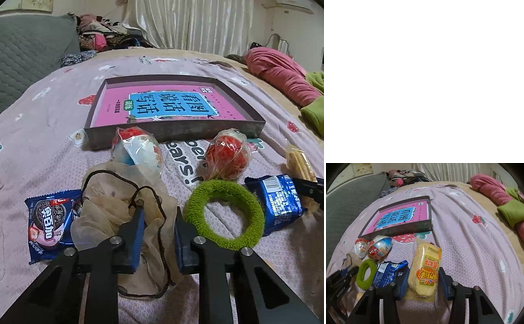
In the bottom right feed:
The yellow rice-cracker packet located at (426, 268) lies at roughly 10 centimeters from the camera.
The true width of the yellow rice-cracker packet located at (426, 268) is 4 centimeters.
